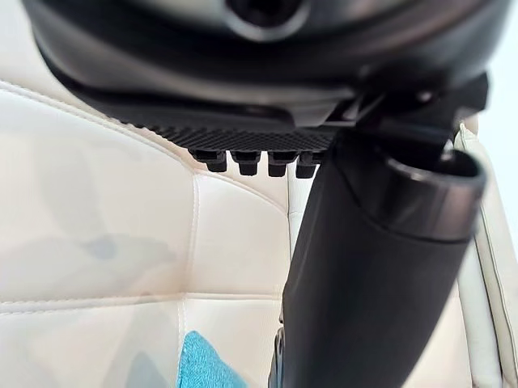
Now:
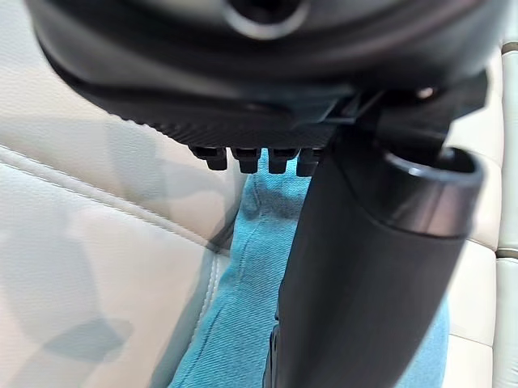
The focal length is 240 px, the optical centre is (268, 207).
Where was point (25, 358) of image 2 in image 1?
[87, 229]
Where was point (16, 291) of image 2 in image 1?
[74, 186]
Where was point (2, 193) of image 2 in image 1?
[52, 130]
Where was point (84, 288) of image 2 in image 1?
[113, 189]
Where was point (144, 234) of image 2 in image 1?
[142, 158]
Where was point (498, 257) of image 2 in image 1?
hidden
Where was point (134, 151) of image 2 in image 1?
hidden
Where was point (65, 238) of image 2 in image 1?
[94, 157]
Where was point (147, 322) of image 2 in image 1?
[161, 217]
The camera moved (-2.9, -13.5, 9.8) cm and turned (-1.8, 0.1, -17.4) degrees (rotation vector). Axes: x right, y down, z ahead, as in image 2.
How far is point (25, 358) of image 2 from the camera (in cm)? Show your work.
Same point in image 1: (87, 229)
Lens distortion: too large to triangulate
Depth by eye ≈ 14.4 cm
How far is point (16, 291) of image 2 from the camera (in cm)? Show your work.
Same point in image 1: (74, 186)
Lens distortion: small
Corrected for the turn = (74, 186) rotated by (1.8, -0.1, 17.4) degrees = (88, 121)
Parallax in y = 121 - 291 = -170 px
Pixels from centre = 121 - 207 = -86 px
Depth = (focal length × move down - pixels from centre × move ahead) / parallax = (240 × (-13.5) - (-86) × 9.8) / (-170) = (-3240 - (-842.8)) / (-170) = -2397.2 / (-170) = 14.1 cm
